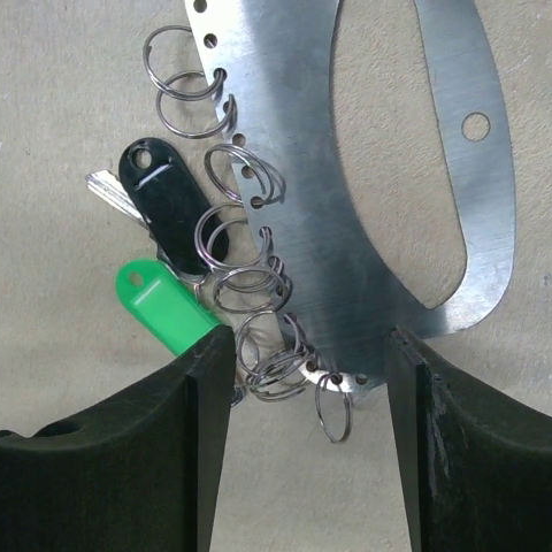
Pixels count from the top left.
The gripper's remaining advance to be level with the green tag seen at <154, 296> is 2 centimeters.
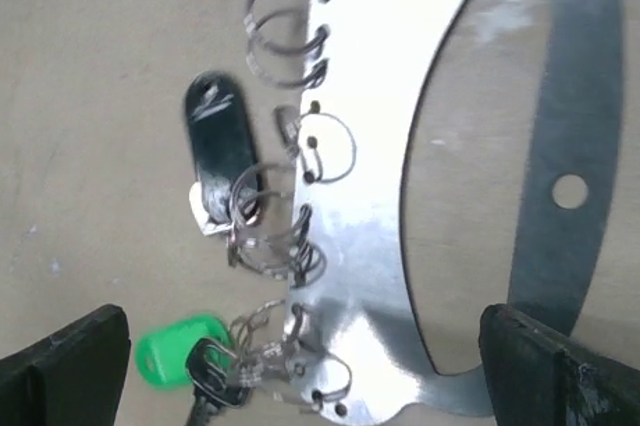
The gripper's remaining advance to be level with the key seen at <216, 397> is 1 centimeter.
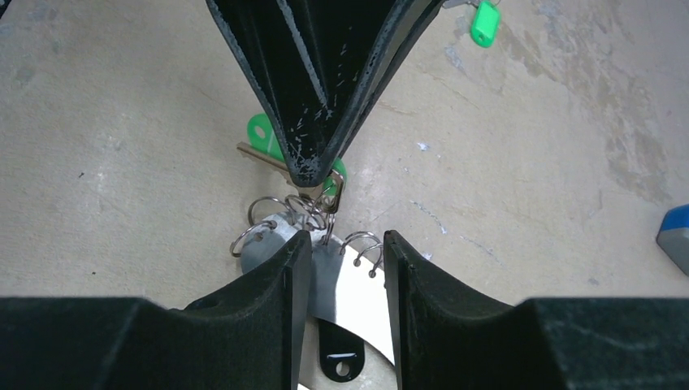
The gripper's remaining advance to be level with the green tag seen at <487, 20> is 21 centimeters.
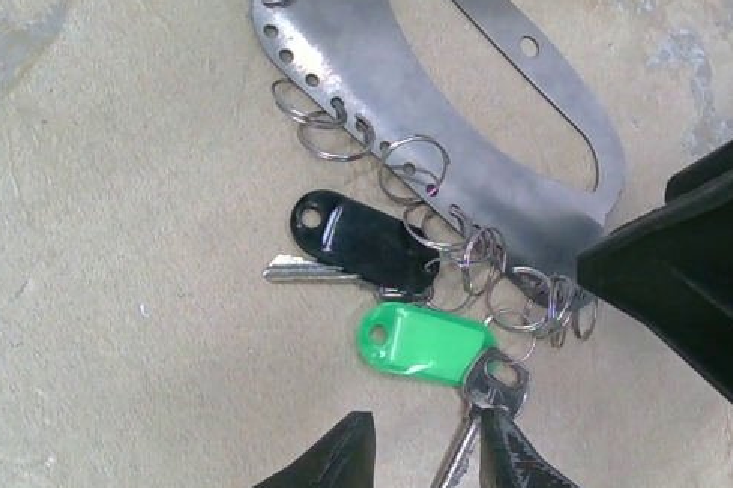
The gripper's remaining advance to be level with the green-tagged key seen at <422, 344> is 5 centimeters.
